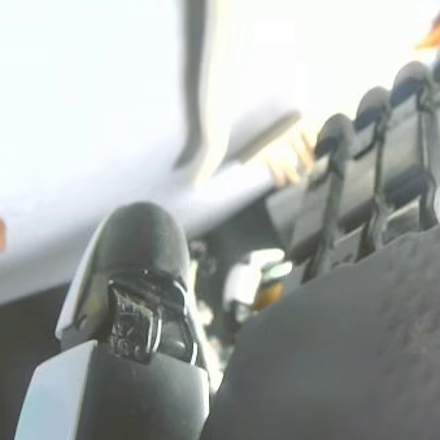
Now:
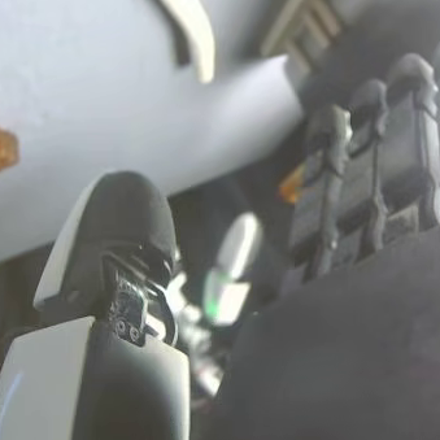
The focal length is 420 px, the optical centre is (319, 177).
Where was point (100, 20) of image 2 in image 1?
[142, 132]
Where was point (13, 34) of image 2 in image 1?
[67, 139]
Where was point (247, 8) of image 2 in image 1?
[253, 129]
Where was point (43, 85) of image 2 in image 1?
[57, 178]
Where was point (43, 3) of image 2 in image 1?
[109, 119]
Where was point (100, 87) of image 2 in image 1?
[101, 181]
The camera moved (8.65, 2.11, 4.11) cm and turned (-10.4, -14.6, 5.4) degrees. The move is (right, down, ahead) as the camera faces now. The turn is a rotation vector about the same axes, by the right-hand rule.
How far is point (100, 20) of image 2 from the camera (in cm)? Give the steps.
In image 1: (142, 132)
Lens distortion: small
With the camera's turn undone = (142, 132) rotated by (10.4, 14.6, -5.4) degrees = (248, 70)
Shift in x = 248 - 100 = 148 px
Pixels from centre = 248 - 319 = -71 px
Depth = (focal length * move right - pixels from centre * move ahead) / shift = (420 * 8.65 - (-71) * 4.11) / 148 = (3633 - (-291.81)) / 148 = 3924.81 / 148 = 26.5 cm
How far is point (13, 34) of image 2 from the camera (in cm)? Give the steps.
In image 1: (67, 139)
Lens distortion: small
With the camera's turn undone = (67, 139) rotated by (10.4, 14.6, -5.4) degrees = (186, 86)
Shift in x = 186 - 13 = 173 px
Pixels from centre = 186 - 319 = -133 px
Depth = (focal length * move right - pixels from centre * move ahead) / shift = (420 * 8.65 - (-133) * 4.11) / 173 = (3633 - (-546.63)) / 173 = 4179.63 / 173 = 24.2 cm
